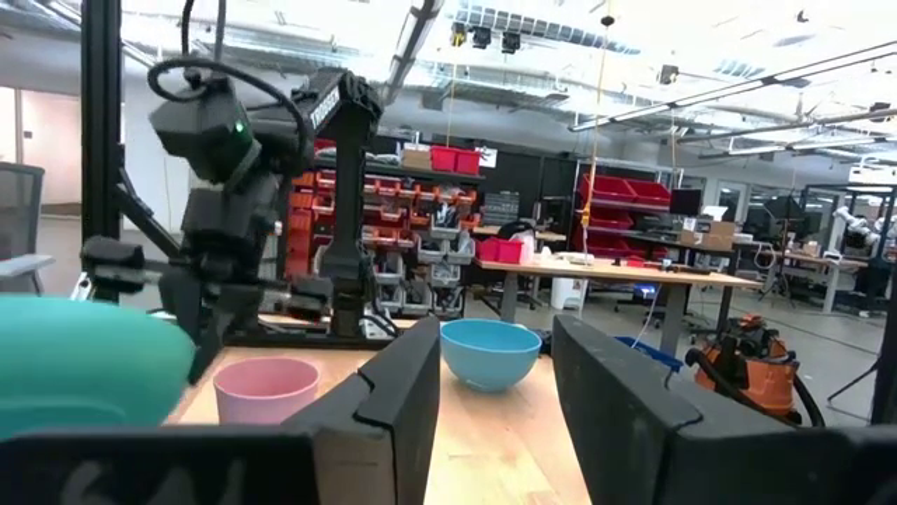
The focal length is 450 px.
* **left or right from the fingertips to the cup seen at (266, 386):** Left.
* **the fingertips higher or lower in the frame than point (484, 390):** Higher.
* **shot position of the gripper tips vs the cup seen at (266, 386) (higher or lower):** Higher.
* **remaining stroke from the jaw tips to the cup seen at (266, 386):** 9.0 in.
